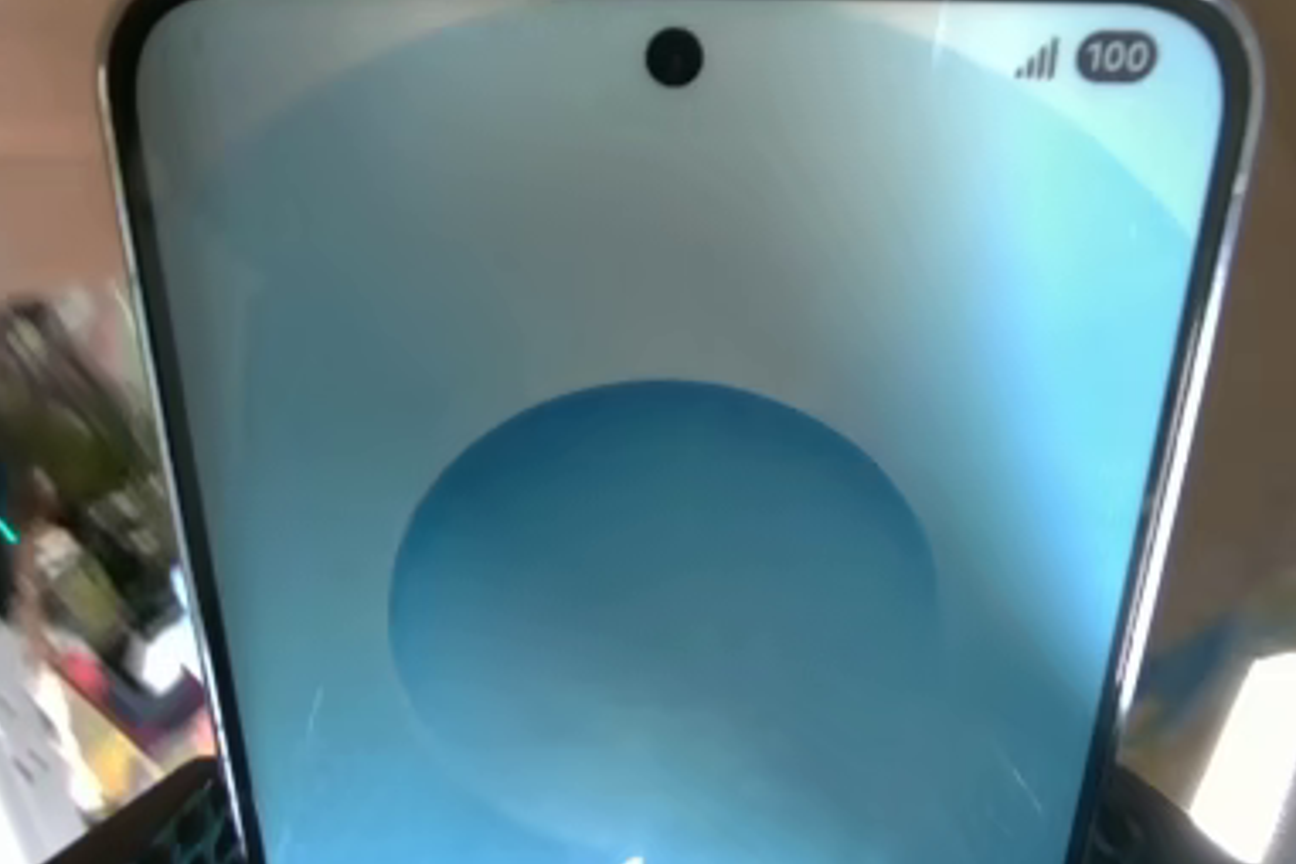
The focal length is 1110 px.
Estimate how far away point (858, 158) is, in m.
0.07
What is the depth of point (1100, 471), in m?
0.08
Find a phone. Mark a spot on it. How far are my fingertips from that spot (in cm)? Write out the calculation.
Where the fingertips would meet: at (651, 814), depth: about 9.5 cm
Phone: at (678, 267), depth: about 7.1 cm
Ahead = object depth - fingertip depth = 7.1 - 9.5 = -2.4 cm
Right of the fingertips: about 0.2 cm
Down from the fingertips: about -4.4 cm
Distance = sqrt(ahead^2 + right^2 + down^2) = sqrt((-2.4)^2 + 0.2^2 + (-4.4)^2) = 5.0 cm
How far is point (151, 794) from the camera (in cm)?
8.4
